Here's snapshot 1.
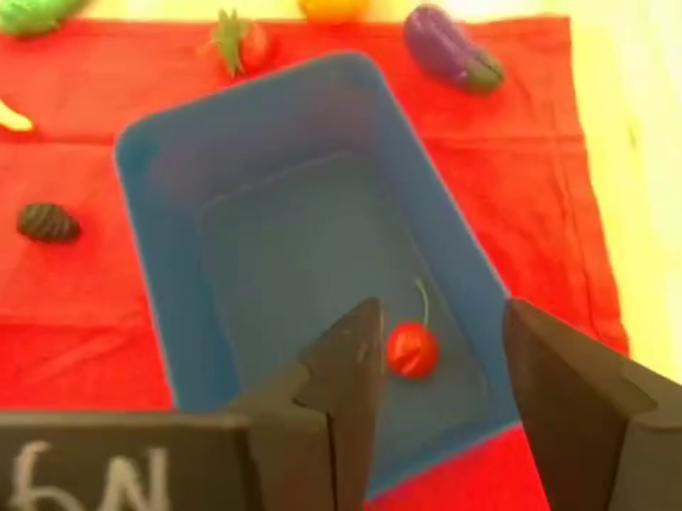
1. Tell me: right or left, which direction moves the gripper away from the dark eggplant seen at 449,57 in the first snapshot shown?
left
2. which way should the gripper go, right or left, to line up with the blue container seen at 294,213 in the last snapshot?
left
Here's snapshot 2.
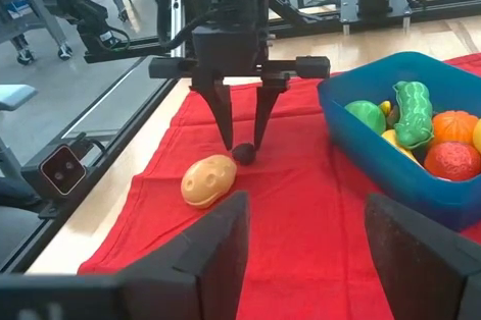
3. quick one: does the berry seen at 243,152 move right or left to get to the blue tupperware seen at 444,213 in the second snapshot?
right
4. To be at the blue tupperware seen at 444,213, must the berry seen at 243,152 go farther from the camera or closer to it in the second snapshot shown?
closer
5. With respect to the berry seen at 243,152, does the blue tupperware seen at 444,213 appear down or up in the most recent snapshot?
down
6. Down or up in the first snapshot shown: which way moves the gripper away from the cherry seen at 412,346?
up
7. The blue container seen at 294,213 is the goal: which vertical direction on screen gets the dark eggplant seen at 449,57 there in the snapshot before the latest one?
down
